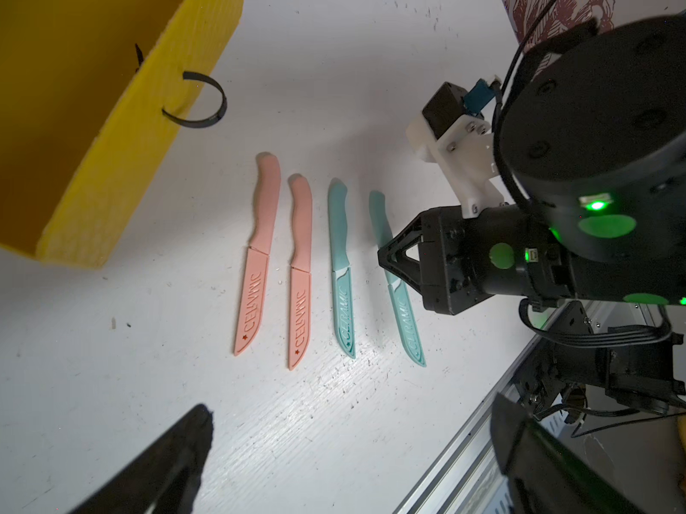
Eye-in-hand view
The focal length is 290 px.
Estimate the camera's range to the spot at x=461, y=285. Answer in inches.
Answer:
I'd estimate 7.4 in.
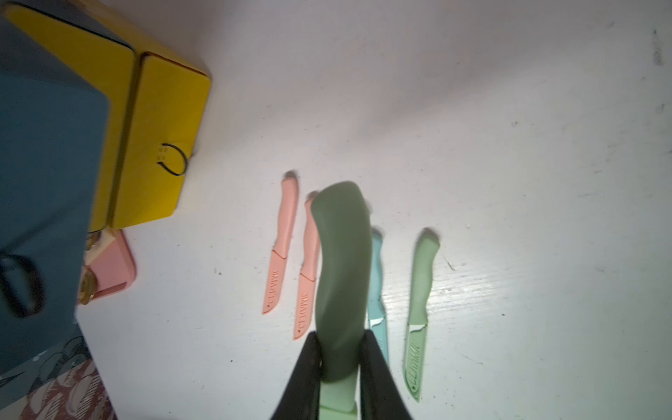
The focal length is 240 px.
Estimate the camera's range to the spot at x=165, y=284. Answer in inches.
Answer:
I'd estimate 14.1 in.
